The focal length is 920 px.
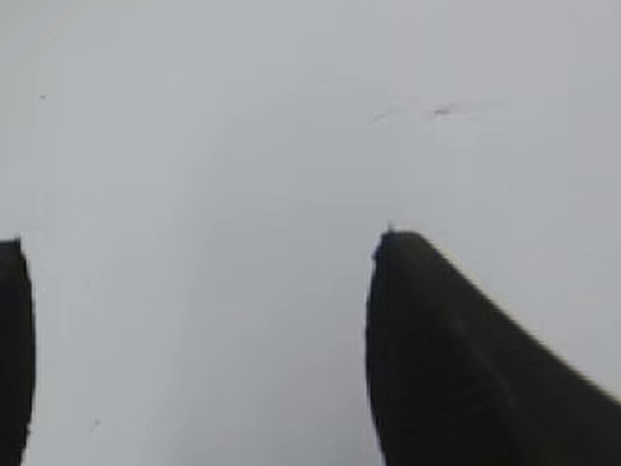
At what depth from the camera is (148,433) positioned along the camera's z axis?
0.325 metres

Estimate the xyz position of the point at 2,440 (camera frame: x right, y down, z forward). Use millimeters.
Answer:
(-34, 23, 104)

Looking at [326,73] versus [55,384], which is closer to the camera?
[55,384]

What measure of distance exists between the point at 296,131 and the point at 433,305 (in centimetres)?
28.8

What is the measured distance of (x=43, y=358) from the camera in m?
0.332

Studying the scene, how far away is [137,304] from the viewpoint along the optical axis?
0.344m

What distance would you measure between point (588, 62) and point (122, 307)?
0.229 meters

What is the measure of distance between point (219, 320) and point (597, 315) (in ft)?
0.458

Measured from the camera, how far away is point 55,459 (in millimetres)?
318

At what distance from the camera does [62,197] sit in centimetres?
36.1

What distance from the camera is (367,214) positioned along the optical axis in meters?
0.370

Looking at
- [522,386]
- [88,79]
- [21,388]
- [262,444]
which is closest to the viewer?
[522,386]

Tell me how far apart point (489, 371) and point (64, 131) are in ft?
1.028

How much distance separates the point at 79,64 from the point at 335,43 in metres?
0.115

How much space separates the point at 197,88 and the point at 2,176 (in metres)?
0.090

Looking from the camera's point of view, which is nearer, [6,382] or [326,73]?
[6,382]

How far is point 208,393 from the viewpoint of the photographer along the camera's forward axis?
0.333 metres

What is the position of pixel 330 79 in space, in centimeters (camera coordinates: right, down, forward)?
(0.9, -6.7, 39.8)

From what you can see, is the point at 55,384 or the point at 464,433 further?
the point at 55,384

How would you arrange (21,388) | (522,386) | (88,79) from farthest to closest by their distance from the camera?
(88,79) > (21,388) > (522,386)

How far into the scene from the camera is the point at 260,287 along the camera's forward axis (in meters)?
0.352

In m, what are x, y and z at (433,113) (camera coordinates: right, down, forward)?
(0.052, -0.051, 0.394)

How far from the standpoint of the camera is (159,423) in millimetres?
326
